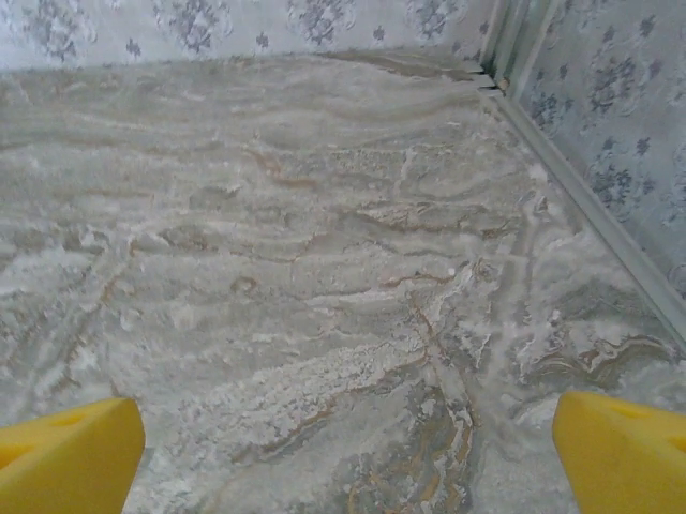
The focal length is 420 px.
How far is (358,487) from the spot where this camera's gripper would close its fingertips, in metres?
0.109

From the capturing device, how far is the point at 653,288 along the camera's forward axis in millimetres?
256

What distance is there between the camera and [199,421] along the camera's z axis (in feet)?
0.637

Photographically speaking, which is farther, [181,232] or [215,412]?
[181,232]

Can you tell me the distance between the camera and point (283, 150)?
1.047 ft

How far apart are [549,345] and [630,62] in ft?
0.815

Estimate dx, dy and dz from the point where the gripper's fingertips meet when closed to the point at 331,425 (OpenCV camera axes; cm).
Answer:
(-0.7, 4.4, 10.2)

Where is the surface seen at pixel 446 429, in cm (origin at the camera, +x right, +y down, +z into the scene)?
(4.8, 8.2, 19.7)

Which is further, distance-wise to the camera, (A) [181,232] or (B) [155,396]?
(A) [181,232]

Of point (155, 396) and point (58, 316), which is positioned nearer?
point (155, 396)

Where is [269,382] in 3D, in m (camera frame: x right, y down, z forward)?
(-0.037, 0.062, 0.207)

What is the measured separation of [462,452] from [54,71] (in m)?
0.444

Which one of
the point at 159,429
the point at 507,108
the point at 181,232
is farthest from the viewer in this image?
the point at 507,108

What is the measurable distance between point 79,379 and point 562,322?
10.10 inches

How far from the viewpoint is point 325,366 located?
0.214 metres

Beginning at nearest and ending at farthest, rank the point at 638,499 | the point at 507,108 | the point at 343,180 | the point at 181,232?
the point at 638,499
the point at 181,232
the point at 343,180
the point at 507,108

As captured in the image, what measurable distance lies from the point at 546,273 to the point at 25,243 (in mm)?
320

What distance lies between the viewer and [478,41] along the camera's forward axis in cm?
44.8

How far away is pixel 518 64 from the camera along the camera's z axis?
440mm

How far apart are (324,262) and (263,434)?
103 mm

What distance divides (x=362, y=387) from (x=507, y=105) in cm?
29.6

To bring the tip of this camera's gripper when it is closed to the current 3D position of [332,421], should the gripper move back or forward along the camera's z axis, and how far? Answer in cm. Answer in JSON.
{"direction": "forward", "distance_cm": 10.4}

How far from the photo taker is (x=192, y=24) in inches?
14.64

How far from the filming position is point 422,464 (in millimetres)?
187

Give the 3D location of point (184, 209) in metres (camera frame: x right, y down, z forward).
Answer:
(-0.105, -0.032, 0.276)

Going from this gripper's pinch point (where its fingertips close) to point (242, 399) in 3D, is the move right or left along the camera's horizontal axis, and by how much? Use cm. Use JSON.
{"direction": "left", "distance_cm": 5.0}

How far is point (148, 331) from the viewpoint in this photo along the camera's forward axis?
221mm
